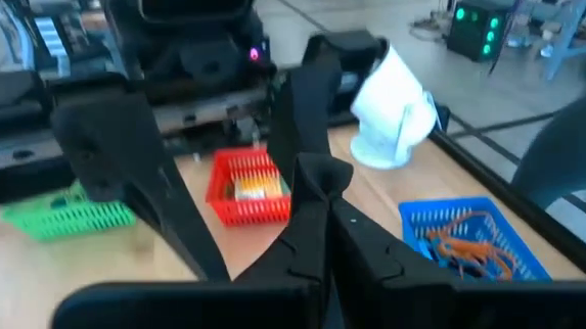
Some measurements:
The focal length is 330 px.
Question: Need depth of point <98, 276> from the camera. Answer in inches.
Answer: It's roughly 15.7 in from the lens.

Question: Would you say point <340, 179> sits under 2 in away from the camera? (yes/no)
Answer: No

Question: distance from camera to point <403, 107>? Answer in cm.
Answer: Estimated at 47.3 cm.

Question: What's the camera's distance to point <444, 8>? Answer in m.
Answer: 4.097 m or so.

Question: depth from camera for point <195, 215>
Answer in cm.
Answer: About 11.4 cm.

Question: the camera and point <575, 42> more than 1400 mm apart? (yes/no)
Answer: Yes

